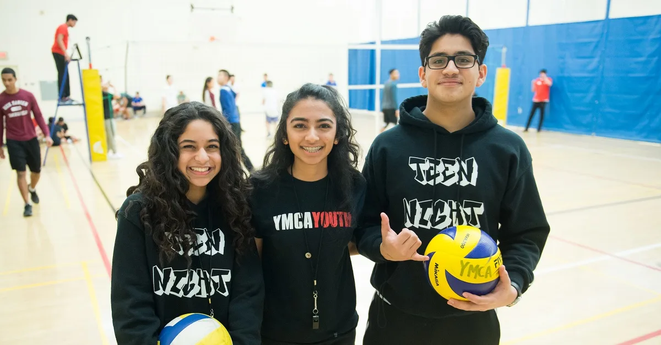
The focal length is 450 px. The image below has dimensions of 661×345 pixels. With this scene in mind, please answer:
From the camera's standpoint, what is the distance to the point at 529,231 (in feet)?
5.79

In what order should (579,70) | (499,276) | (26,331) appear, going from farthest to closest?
(579,70) → (26,331) → (499,276)

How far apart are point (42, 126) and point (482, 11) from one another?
14.9 meters

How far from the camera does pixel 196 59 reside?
19219 millimetres

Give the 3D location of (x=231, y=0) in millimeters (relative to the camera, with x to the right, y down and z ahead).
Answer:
(-4538, -7845, 20766)

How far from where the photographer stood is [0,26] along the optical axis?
17766 millimetres

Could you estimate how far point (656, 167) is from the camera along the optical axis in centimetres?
905

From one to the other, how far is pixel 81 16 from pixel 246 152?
42.1 ft

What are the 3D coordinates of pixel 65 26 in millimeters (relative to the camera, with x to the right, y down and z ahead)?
(-5580, -3059, 9570)

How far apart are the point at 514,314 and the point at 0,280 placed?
4.64 metres

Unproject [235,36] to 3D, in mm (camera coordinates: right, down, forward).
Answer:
(-4298, -6130, 20578)

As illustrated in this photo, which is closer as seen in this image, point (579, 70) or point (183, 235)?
point (183, 235)

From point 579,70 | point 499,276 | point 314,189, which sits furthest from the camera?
point 579,70

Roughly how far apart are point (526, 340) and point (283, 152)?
240 centimetres

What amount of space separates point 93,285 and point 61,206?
3242 mm

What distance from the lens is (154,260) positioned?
5.63 feet

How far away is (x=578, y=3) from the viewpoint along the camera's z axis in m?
13.3

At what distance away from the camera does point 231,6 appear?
67.2 feet

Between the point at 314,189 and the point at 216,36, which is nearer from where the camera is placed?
the point at 314,189

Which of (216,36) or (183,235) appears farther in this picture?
(216,36)

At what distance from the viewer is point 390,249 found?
1.65 m

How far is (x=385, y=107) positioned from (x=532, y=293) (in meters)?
8.17

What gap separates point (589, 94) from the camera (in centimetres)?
1322
